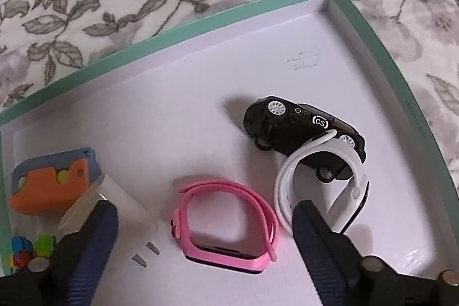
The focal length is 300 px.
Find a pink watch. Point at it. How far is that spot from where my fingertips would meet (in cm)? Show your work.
Where the fingertips would meet: pixel (205, 209), depth ≈ 12.9 cm
Pink watch: pixel (210, 255), depth ≈ 15.0 cm
Forward = object depth − fingertip depth = 15.0 − 12.9 = 2.1 cm
Right of the fingertips ≈ 0.3 cm
Down from the fingertips ≈ 3.2 cm
Distance = √(forward² + right² + down²) = √(2.1² + 0.3² + 3.2²) = 3.8 cm
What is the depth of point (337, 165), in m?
0.158
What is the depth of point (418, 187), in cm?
16.0
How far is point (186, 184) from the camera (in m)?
0.186
